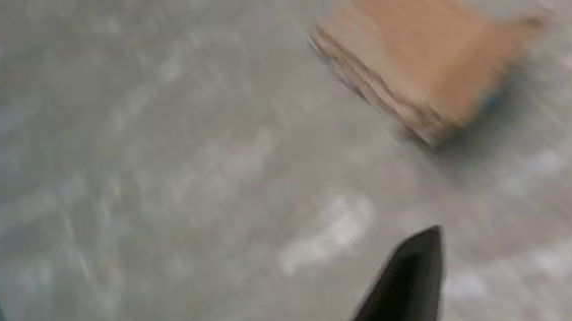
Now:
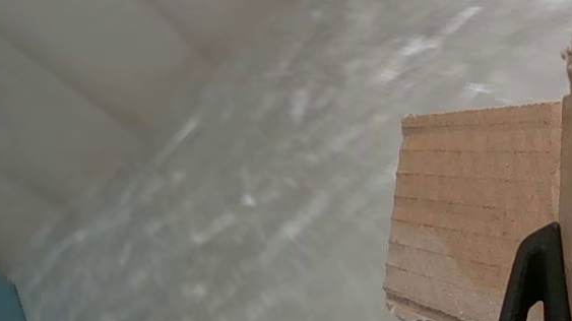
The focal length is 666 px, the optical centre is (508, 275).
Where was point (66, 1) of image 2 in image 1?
out of view
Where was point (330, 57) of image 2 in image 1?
out of view
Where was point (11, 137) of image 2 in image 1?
out of view
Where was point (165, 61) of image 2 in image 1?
out of view
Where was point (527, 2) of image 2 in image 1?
out of view
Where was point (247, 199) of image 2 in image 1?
out of view
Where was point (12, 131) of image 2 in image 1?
out of view
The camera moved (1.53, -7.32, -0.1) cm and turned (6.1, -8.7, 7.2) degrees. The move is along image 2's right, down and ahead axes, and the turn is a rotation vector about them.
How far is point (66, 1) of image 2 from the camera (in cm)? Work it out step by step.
In image 1: out of view, so can't triangulate
Depth by eye ≈ 41.0 cm
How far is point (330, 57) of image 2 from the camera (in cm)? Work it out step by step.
In image 1: out of view, so can't triangulate
Depth by eye ≈ 43.2 cm
